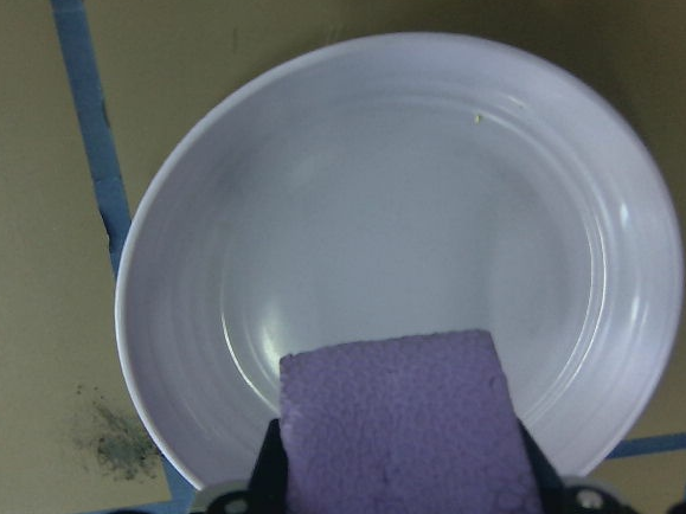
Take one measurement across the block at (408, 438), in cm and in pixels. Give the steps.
Physical size ≈ 5.4 cm
Edge pixels: (283, 448), (520, 430)
Apparent size = √((520 − 283)² + (448 − 430)²) = 238 px
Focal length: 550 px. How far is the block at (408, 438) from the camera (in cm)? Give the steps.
Distance = focal length × physical size / apparent size = 550 × 5.4 / 238 = 12.5 cm
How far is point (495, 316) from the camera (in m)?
0.220
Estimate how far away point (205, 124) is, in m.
0.163
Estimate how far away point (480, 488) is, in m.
0.115
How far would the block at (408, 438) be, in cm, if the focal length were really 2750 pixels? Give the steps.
Distance = focal length × physical size / apparent size = 2750 × 5.4 / 238 = 62.4 cm
